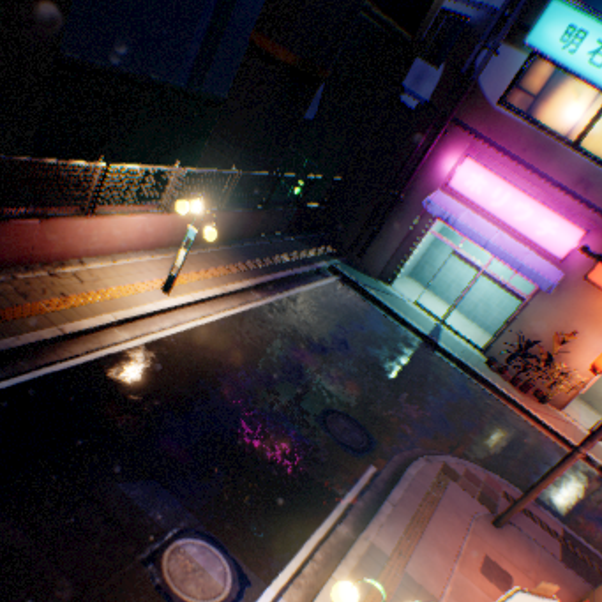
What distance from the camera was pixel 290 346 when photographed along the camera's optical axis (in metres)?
14.5

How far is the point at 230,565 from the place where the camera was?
7.66 meters

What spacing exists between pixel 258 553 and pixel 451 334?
14.9 metres

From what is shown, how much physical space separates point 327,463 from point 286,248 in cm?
1046

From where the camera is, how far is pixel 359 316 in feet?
61.9

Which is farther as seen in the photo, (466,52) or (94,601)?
(466,52)

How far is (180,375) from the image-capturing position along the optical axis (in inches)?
435

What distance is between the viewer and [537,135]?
1957 cm

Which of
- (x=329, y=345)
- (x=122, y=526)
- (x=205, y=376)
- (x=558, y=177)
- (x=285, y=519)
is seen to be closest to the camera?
(x=122, y=526)

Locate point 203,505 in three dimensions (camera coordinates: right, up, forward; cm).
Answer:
(-153, -322, 839)

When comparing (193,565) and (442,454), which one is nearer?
(193,565)

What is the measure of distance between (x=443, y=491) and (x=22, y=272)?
9.81 m

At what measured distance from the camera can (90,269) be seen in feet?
40.3

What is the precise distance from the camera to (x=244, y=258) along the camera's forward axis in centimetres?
1738

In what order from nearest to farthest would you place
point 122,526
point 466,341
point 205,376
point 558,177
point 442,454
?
point 122,526 → point 205,376 → point 442,454 → point 558,177 → point 466,341

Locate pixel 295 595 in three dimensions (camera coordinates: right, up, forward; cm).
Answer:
(-7, -436, 780)

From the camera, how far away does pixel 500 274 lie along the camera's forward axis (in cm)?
2371

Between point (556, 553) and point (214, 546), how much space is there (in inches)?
333

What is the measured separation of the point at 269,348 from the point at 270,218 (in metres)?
6.96

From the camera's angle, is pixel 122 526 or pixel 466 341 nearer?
pixel 122 526

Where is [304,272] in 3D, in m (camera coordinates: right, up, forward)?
(0.05, 0.82, 19.17)

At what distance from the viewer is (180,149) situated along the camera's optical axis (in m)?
36.5

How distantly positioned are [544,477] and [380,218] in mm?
12597
